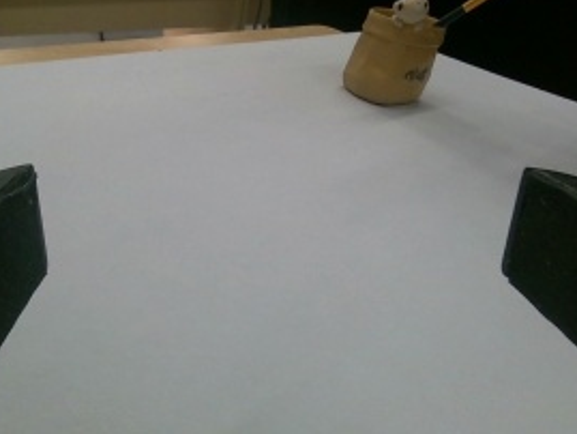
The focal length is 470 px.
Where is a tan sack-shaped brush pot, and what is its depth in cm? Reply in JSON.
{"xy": [391, 63], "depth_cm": 42.6}
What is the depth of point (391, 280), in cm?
23.6
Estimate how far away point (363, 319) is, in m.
0.21
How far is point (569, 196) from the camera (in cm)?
8.0
